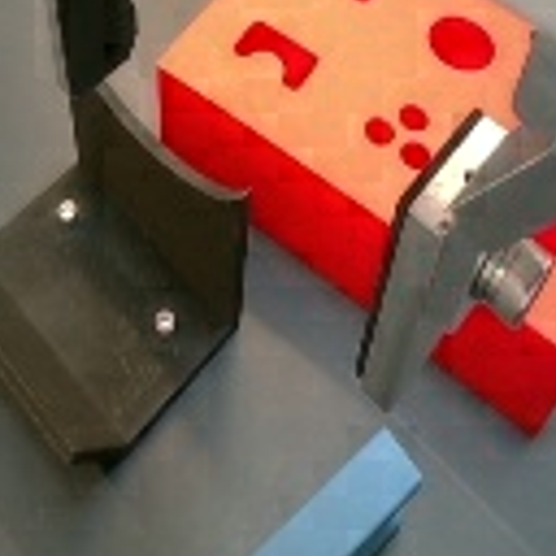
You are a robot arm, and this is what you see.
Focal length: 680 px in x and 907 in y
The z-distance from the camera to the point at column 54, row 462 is 296 mm.
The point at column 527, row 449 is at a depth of 329 mm.
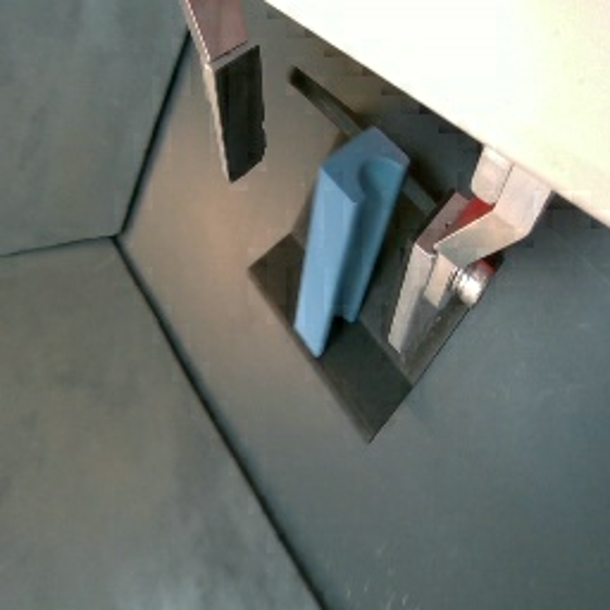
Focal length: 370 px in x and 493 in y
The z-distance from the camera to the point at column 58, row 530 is 300 mm.
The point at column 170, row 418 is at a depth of 331 mm.
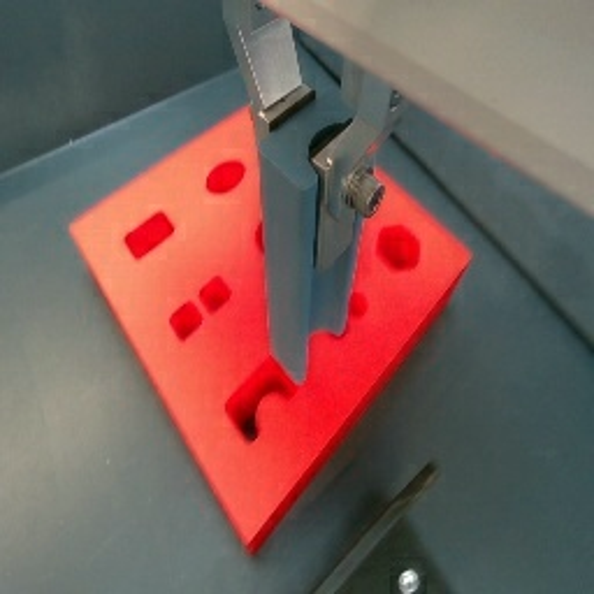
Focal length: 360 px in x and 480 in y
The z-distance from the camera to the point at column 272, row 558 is 235 mm.
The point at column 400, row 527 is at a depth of 239 mm.
